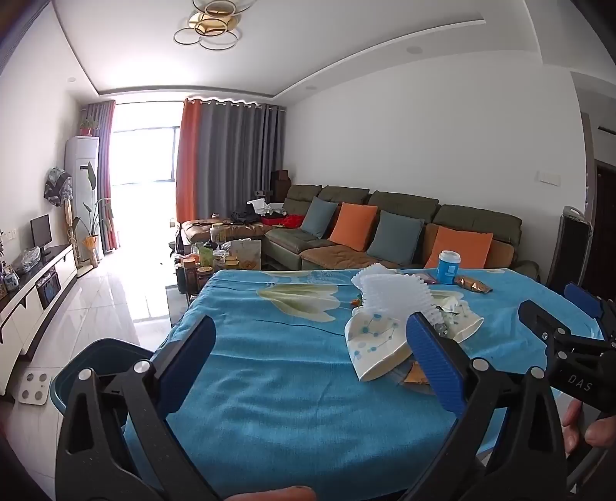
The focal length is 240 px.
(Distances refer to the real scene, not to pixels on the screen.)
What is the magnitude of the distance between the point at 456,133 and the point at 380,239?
1.207 m

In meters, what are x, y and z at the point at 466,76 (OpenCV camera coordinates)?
(1.411, -1.569, 1.333)

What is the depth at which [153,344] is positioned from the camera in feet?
4.022

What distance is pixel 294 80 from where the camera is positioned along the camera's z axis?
9.298 feet

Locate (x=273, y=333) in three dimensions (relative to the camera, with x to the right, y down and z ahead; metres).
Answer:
(-0.050, 0.114, 0.309)

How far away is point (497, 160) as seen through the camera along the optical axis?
1.325 m

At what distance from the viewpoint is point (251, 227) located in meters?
2.571

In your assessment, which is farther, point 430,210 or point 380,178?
point 380,178

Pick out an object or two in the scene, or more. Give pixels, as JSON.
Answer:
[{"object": "blue bin", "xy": [104, 358]}]

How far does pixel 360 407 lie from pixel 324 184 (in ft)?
10.555

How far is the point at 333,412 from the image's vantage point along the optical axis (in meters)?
0.183

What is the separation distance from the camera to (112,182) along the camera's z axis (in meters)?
2.730

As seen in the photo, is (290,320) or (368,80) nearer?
(290,320)

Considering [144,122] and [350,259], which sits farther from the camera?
[144,122]

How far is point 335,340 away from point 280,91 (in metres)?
4.086

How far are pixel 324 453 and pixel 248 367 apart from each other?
0.131m

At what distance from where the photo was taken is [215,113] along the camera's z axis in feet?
10.770

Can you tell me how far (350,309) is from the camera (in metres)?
0.384
